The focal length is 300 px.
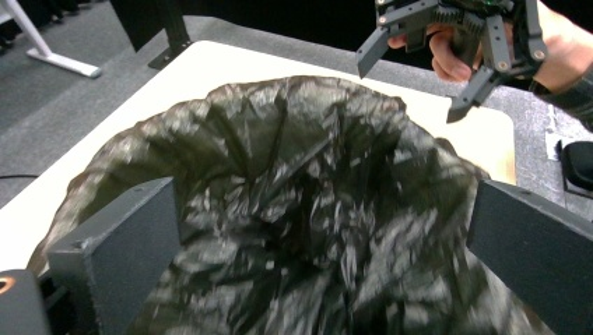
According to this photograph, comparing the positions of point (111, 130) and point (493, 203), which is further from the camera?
point (111, 130)

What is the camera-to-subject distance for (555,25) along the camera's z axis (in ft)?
0.879

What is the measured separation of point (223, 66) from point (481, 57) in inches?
17.19

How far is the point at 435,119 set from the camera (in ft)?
1.581

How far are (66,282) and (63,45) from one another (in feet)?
8.003

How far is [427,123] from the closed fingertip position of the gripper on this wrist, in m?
0.419

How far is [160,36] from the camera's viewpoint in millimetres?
1925

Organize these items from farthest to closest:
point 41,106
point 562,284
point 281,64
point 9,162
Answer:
point 41,106, point 9,162, point 281,64, point 562,284

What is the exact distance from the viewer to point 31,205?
0.383 m

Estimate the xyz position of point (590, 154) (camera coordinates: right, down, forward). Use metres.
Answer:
(0.414, -0.019, 0.424)

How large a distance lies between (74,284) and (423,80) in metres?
1.663

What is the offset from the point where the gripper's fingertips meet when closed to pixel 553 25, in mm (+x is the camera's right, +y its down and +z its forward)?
(217, -133, 153)

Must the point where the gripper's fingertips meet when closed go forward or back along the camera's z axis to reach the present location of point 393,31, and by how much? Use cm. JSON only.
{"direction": "forward", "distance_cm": 14.0}

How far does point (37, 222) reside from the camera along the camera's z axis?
14.50 inches

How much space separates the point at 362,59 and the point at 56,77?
202.3cm

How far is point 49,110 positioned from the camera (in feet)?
4.918

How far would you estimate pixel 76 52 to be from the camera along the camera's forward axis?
182.6 cm

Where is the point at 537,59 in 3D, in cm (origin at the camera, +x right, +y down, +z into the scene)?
(16.3, -7.3, 20.3)

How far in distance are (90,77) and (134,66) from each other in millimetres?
237

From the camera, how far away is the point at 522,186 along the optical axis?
4.020 ft

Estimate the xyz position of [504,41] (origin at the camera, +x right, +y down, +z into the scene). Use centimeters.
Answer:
(14.7, -9.0, 21.4)

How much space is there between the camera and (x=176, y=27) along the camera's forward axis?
159.2 centimetres

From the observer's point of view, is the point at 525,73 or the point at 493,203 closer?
the point at 493,203

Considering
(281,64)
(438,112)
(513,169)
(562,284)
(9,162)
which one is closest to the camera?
(562,284)

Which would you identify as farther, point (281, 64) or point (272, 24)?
point (272, 24)

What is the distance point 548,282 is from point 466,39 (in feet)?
0.834

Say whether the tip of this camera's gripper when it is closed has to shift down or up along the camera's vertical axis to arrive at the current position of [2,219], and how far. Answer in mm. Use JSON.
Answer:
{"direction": "down", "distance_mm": 57}
